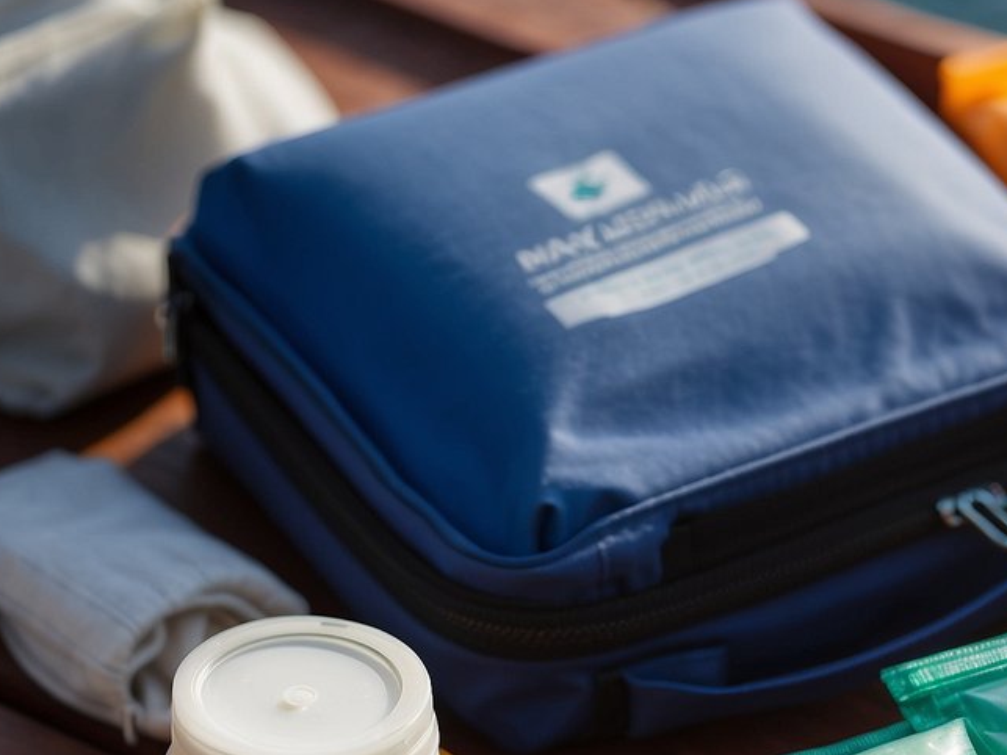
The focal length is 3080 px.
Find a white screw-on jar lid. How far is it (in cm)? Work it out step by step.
Position in the image: (304, 724)
Edge pixels: (173, 721), (436, 729)
Apparent size = √((436 − 173)² + (729 − 721)²) = 263 px
Actual size ≈ 5.3 cm
Distance from the camera = focal length × actual size / apparent size = 3080 × 5.3 / 263 = 62.1 cm
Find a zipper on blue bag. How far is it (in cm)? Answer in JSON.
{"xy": [718, 555], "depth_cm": 70.6}
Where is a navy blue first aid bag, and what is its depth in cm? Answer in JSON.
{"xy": [663, 375], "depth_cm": 71.5}
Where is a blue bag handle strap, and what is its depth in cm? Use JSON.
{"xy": [838, 672], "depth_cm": 72.5}
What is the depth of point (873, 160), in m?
0.773
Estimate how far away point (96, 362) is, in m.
0.813
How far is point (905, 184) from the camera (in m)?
0.768
